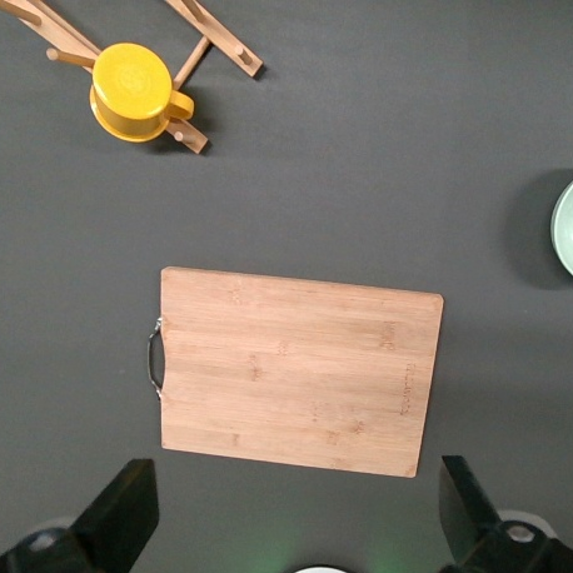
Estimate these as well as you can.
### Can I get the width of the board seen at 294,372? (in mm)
324 millimeters, roughly.

